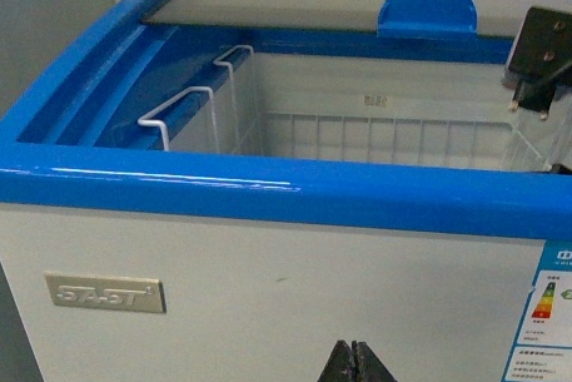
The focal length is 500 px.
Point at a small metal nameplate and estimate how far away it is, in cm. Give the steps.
Pixel: (71, 291)
Edges: (49, 290), (163, 296)
Span in pixels = √((163 - 49)² + (296 - 290)²) = 114 px
Actual span ≈ 6.7 cm
Distance from the camera = focal length × actual span / span in pixels = 500 × 6.7 / 114 = 29.4 cm
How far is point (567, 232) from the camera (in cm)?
24.0
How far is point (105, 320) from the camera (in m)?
0.295
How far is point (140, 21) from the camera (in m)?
0.407
